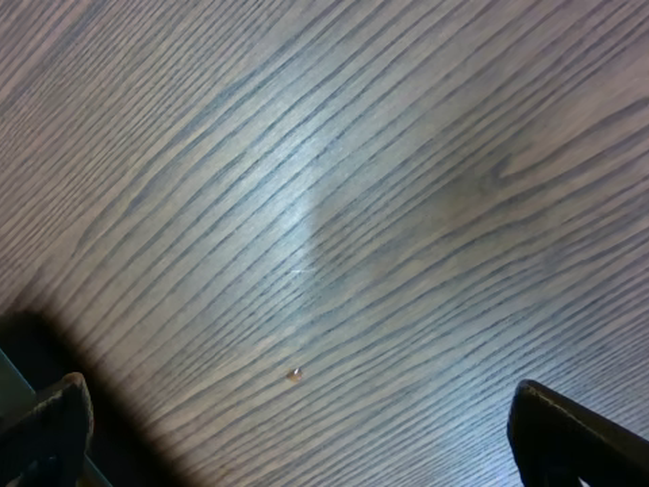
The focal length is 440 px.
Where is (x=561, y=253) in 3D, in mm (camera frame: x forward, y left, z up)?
(225, -118, -5)

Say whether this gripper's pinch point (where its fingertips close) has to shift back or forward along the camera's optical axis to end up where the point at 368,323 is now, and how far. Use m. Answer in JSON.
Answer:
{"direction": "forward", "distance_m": 0.149}

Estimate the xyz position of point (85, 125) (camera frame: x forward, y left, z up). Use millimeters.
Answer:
(241, 136, 68)

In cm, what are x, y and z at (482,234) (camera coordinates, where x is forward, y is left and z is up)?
(22.8, -8.0, 0.4)

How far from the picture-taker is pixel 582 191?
218 mm

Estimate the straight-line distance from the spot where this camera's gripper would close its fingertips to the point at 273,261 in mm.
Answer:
152

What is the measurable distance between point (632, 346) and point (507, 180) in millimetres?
106

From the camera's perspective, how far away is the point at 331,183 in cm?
23.2

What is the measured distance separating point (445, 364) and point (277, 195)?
129 mm

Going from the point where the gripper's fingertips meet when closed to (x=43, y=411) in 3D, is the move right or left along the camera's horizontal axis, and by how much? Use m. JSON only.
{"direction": "left", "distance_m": 0.045}

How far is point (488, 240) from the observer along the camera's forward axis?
0.228 meters

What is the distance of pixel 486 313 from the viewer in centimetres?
23.5

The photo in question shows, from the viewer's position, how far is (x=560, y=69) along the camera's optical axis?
21.0cm

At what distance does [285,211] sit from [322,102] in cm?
6.0

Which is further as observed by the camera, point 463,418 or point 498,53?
point 463,418

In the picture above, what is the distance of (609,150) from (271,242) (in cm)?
17.2

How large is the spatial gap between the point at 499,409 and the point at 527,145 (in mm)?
140

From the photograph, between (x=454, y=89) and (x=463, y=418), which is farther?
(x=463, y=418)

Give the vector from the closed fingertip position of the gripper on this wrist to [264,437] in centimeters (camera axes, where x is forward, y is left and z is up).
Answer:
(17.0, 3.1, -8.3)

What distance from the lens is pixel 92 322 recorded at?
0.265m

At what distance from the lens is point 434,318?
23.8 centimetres

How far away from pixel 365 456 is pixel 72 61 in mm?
281

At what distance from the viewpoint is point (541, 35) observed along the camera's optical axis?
20.8 centimetres

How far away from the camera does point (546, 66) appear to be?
210 millimetres
